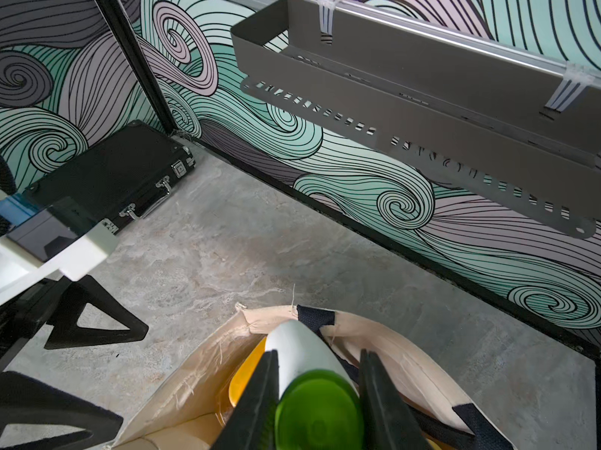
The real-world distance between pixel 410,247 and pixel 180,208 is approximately 56.3 cm.
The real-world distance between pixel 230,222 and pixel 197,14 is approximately 39.1 cm.
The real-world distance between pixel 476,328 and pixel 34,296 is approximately 65.0 cm.
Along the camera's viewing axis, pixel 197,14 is 49.0 cm out.
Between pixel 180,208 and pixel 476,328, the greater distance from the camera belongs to pixel 180,208.
